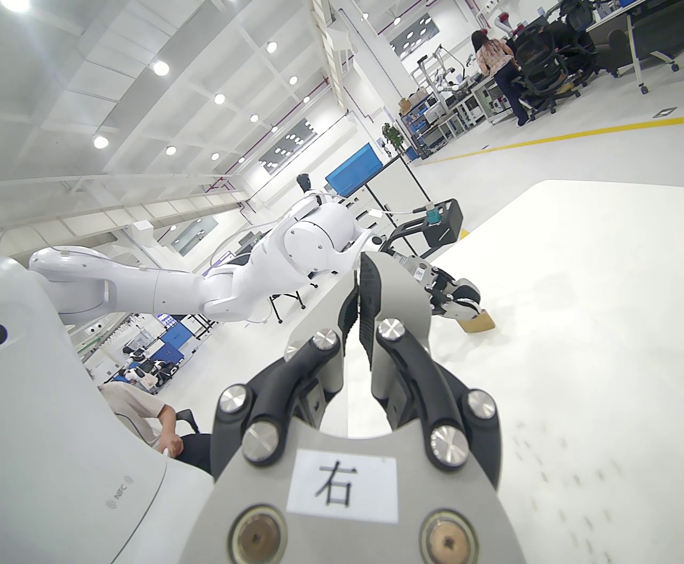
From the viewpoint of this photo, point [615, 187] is 372 mm away.
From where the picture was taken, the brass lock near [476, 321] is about 358 mm away.
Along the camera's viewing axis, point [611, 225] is 334 mm out.
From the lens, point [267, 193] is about 5103 mm away.
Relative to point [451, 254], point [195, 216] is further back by 4552 mm.
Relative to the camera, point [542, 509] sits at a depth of 177 mm.
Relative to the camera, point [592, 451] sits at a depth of 183 mm.
